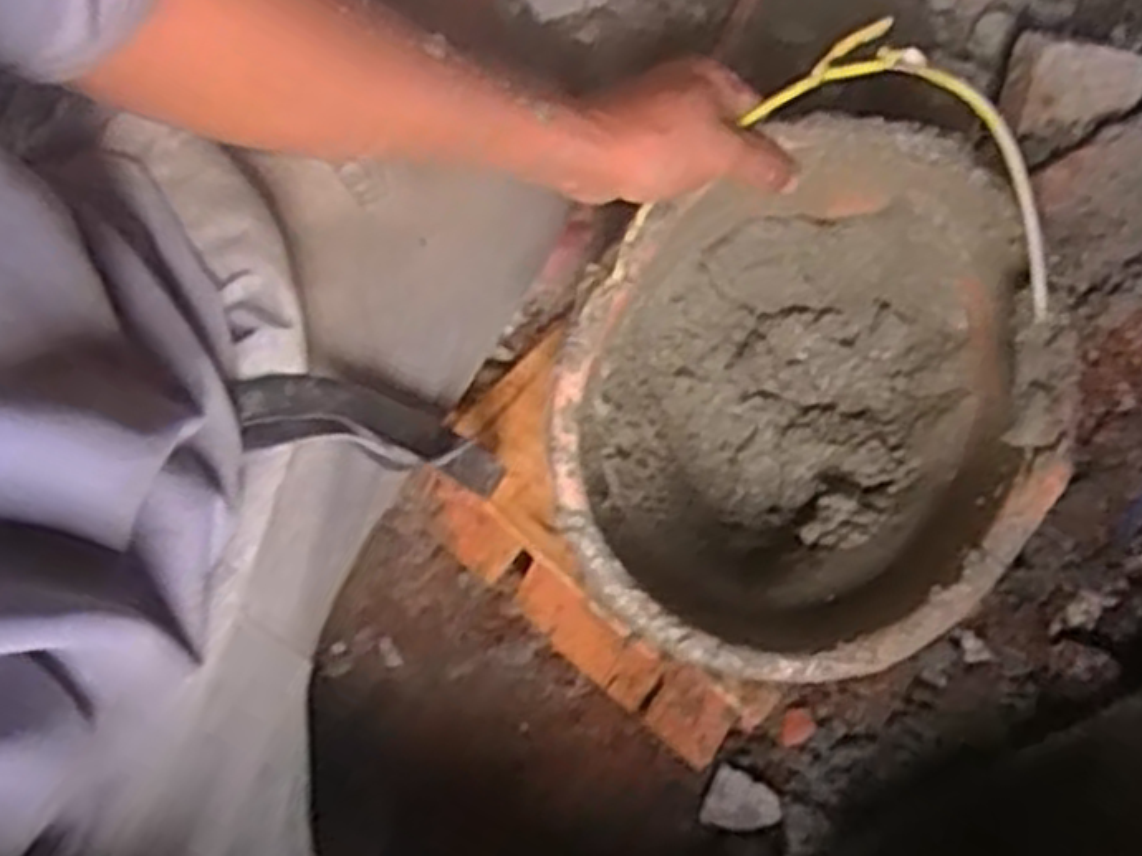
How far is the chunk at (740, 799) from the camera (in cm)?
75.3
